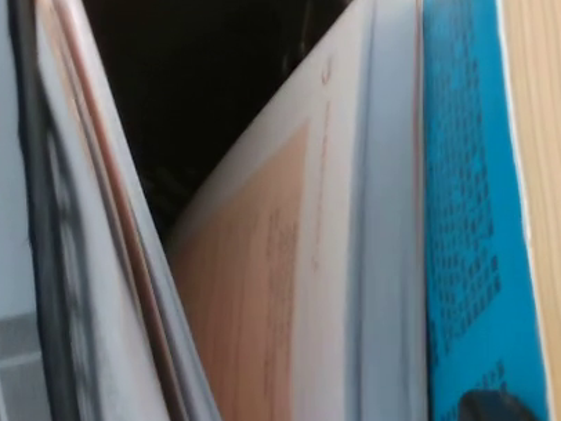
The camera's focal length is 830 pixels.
> distance from camera to the surface at [25, 315]? Answer in cm.
47.6
> distance from camera to the surface at [368, 124]? Answer in cm.
17.7
> distance from camera to the surface at [0, 416]? Answer in cm.
44.0
> distance from camera to the surface at [398, 184]? Answer in cm.
17.6
> distance from camera to the surface at [390, 39]? Answer in cm.
17.8
> distance from camera to the surface at [6, 175]? Answer in cm.
35.5
> So how far is the surface at [25, 315] from the surface at [390, 39]? Answer in cm.
35.6
